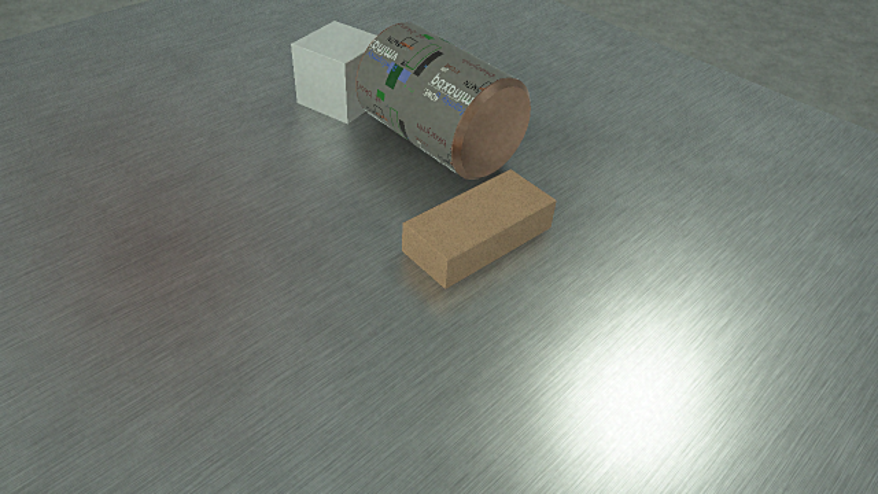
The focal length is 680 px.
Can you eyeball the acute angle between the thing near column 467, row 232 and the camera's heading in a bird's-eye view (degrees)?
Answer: roughly 47°
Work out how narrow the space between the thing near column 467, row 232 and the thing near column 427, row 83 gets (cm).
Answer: roughly 2.1 cm
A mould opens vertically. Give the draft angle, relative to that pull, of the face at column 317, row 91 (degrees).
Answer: roughly 0°
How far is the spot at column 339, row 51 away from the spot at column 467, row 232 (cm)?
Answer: roughly 19.1 cm
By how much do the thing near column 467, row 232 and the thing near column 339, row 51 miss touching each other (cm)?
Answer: roughly 13.7 cm
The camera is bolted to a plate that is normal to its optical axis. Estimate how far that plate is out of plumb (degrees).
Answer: roughly 43°
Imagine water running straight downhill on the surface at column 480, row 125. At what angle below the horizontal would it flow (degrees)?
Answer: roughly 90°
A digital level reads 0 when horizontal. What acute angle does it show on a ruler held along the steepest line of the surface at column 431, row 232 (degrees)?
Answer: roughly 0°
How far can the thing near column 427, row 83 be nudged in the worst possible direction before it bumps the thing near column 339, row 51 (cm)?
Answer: roughly 0.8 cm
